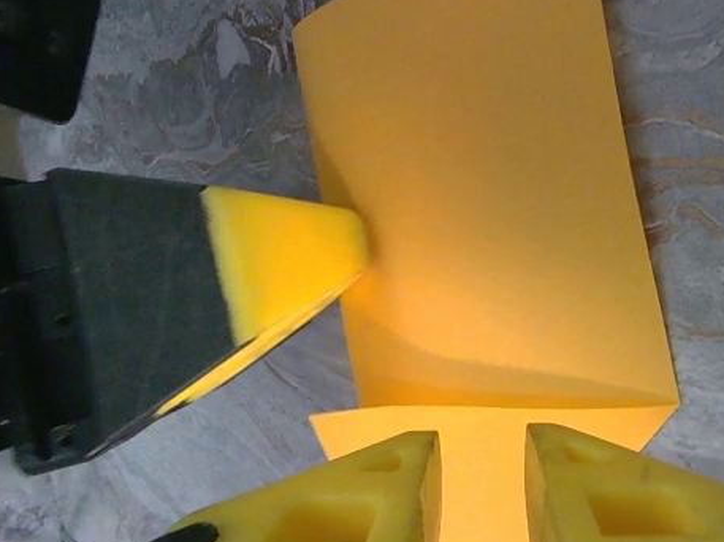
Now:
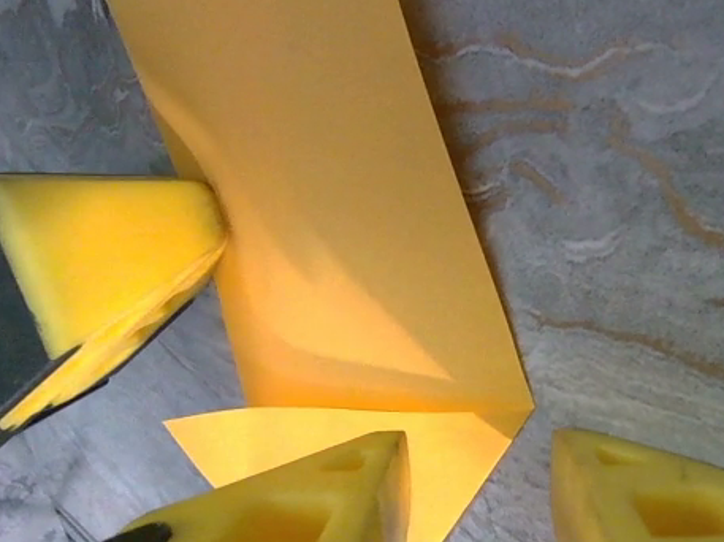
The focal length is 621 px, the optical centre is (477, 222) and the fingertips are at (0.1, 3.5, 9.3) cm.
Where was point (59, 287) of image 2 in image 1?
[251, 283]
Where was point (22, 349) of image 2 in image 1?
[211, 334]
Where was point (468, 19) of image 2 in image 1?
[656, 98]
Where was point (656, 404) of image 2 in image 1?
out of view
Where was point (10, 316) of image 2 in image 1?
[204, 303]
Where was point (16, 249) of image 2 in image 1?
[222, 245]
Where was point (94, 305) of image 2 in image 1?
[273, 303]
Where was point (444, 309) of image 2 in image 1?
[600, 323]
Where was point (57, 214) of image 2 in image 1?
[257, 222]
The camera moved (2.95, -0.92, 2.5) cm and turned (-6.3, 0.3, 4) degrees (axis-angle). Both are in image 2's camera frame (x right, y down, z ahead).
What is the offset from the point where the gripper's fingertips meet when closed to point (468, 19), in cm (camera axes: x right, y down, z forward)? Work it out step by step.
Match in image 1: (656, 98)
Lens distortion: small
Without the rotation = (656, 98) rotated by (6.3, -0.3, -4) degrees = (646, 13)
Parallax in x = 646 − 468 = 178 px
Pixels from centre = 646 − 477 = 169 px
Depth = (focal length × move right − pixels from centre × move ahead) ÷ parallax = (621 × 2.95 − 169 × 2.5) ÷ 178 = (1831.95 − 422.5) ÷ 178 = 1409.45 ÷ 178 = 7.9 cm
Right of the camera = (x − centre x) × depth ÷ focal length = (468 − 477) × 7.9 ÷ 621 = -0.1 cm
Down from the camera = (y − centre y) × depth ÷ focal length = (19 − 222) × 7.9 ÷ 621 = -2.6 cm
Offset = (right, down, depth) − fingertips = (-0.1, -2.6, 7.9) − (0.1, 3.5, 9.3) = (-0.2, -6.1, -1.4) cm
Would closing now pinch that exact spot? no
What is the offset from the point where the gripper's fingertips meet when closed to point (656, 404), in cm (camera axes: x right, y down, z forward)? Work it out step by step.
Match in image 1: out of view, so can't triangulate
Estimated depth ≈ 7.8 cm
Right of the camera = (x − centre x) × depth ÷ focal length = (656 − 477) × 7.8 ÷ 621 = 2.2 cm
Down from the camera = (y − centre y) × depth ÷ focal length = (404 − 222) × 7.8 ÷ 621 = 2.3 cm
Offset = (right, down, depth) − fingertips = (2.2, 2.3, 7.8) − (0.1, 3.5, 9.3) = (2.1, -1.2, -1.5) cm
Would closing now pinch that exact spot? maybe
